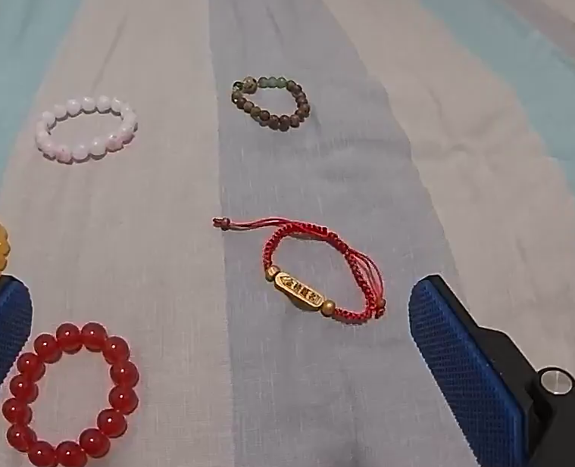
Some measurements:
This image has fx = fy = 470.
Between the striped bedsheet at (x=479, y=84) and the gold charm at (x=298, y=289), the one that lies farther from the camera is the striped bedsheet.
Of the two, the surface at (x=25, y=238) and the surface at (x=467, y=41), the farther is the surface at (x=467, y=41).
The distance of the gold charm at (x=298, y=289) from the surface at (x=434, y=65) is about 29.5 cm.
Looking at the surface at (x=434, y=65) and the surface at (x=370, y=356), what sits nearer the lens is the surface at (x=370, y=356).
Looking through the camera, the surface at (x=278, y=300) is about 25.7 cm away.
